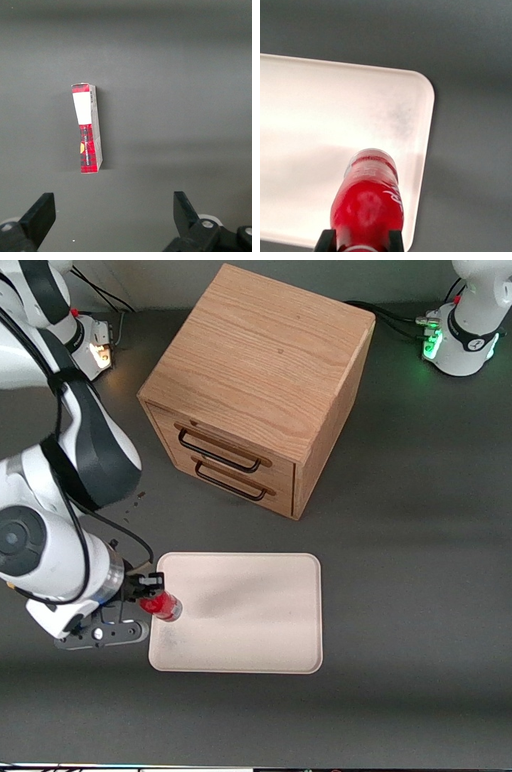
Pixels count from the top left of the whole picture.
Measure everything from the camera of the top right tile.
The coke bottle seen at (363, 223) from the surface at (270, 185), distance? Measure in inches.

11.7 in

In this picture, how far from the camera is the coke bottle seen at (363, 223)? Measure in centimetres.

16.4 cm

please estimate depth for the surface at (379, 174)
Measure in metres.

0.217 m

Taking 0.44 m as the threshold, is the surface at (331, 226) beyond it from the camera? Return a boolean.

false

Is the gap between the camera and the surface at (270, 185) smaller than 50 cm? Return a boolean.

true

